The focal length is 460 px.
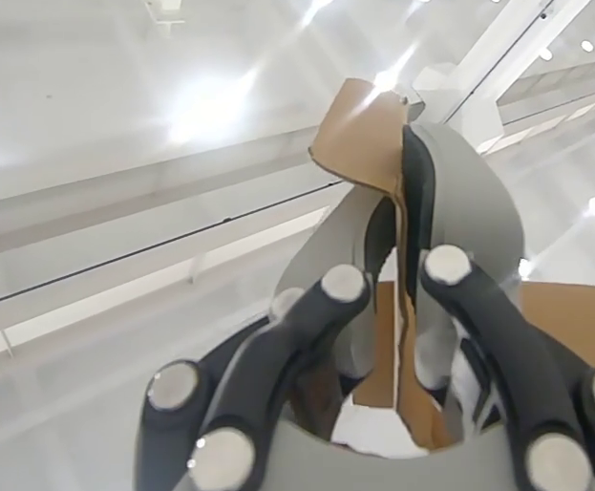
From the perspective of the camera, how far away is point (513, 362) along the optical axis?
0.07 meters

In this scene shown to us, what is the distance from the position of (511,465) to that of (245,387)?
40mm

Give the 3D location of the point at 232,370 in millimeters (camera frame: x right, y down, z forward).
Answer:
(-9, 20, 82)

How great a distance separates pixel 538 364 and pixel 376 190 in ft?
0.19

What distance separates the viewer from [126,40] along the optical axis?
4684mm

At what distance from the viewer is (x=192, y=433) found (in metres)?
0.08

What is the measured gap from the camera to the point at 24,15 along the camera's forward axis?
171.16 inches

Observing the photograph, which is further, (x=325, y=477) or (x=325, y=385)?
(x=325, y=385)

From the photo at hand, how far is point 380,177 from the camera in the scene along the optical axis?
115mm

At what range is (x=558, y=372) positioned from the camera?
7.1 cm

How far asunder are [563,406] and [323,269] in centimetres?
5.2

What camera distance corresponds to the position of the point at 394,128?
12.5 centimetres

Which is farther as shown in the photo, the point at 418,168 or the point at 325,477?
the point at 418,168

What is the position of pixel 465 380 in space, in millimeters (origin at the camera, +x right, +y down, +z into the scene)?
(33, 26, 89)

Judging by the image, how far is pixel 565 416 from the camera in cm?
6.6

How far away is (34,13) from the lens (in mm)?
4373

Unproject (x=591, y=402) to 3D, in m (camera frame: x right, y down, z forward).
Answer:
(0.047, 0.025, 0.070)

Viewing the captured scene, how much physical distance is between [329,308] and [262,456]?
28 mm

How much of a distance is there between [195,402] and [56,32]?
5353 mm

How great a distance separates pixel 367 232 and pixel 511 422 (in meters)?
0.05
